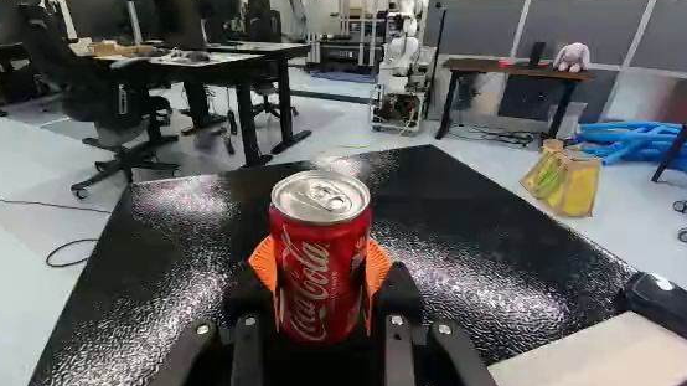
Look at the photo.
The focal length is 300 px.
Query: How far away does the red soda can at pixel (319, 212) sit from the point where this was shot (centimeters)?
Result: ~14.7 centimeters
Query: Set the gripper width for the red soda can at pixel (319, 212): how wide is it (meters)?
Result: ~0.047 meters
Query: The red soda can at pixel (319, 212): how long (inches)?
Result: ~4.0 inches
